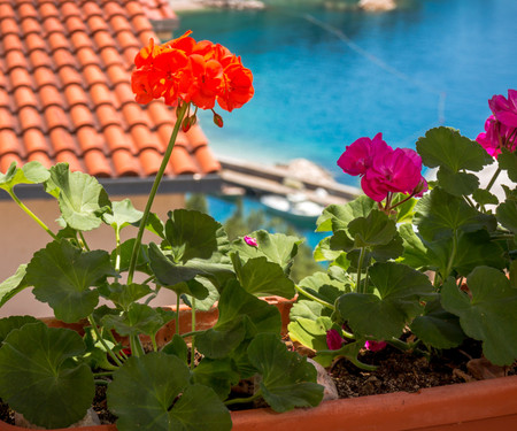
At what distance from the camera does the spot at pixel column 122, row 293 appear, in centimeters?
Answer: 93.7 centimeters.
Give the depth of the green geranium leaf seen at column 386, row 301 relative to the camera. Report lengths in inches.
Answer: 39.5 inches.
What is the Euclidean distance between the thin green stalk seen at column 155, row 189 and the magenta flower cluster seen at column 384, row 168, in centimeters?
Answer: 21.4 centimeters.
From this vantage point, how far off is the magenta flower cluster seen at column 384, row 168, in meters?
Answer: 1.019 meters.
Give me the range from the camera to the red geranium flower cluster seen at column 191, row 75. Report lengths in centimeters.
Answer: 93.2 centimeters.
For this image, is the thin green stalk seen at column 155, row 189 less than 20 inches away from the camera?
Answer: No.
